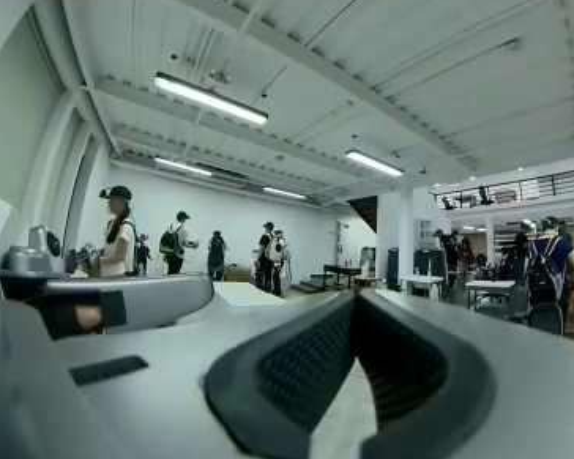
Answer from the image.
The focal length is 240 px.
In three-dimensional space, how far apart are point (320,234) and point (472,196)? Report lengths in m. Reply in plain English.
3.81 metres or so.

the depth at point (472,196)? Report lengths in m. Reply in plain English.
Somewhere near 4.09 metres.

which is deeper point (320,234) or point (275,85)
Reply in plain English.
It would be point (320,234).

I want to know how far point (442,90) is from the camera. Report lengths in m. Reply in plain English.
The depth is 1.75 metres.

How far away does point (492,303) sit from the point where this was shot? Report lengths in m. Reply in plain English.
Point (492,303) sits about 3.18 metres away.

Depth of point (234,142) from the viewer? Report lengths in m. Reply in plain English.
3.98 metres from the camera.

